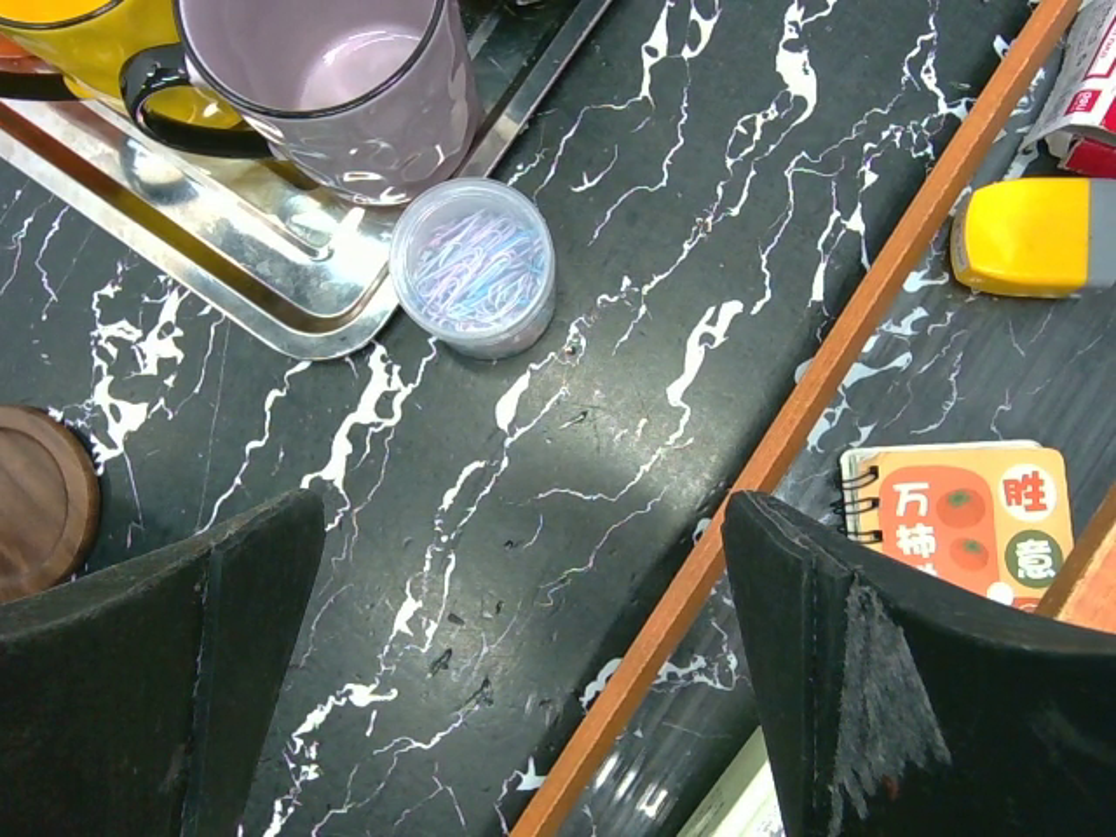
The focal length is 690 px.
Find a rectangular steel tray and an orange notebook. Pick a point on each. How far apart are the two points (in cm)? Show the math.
Rectangular steel tray: at (257, 239), depth ≈ 30.4 cm
Orange notebook: at (973, 515), depth ≈ 26.3 cm
Offset across the image ≈ 31.7 cm
Depth offset = 30.4 - 26.3 = 4.1 cm
Distance = √(offset across the image² + depth offset²) = √(31.7² + 4.1²) = 32.0 cm
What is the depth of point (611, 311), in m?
0.295
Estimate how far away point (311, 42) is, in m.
0.282
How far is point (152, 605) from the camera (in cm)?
8.4
